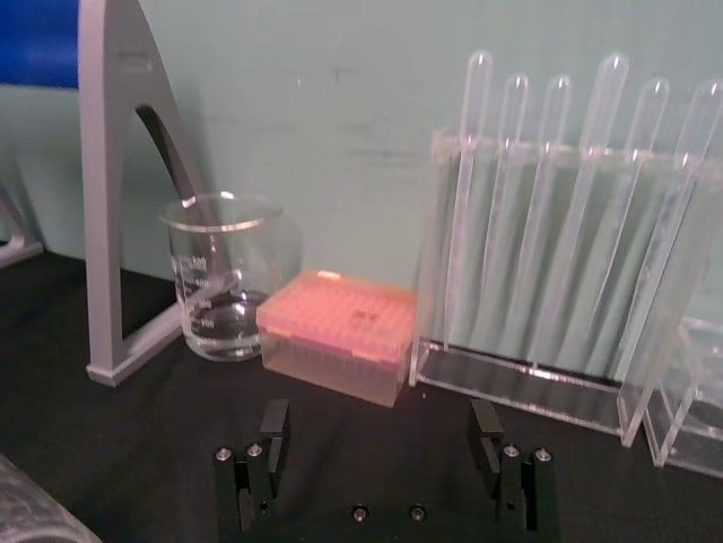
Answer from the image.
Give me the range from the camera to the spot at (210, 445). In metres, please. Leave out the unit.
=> 0.285
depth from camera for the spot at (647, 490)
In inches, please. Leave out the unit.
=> 10.3
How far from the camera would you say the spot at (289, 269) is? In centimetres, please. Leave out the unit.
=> 42.7
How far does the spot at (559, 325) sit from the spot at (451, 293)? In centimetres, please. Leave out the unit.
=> 8.9
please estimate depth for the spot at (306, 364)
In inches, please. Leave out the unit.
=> 13.2
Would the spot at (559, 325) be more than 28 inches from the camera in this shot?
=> No
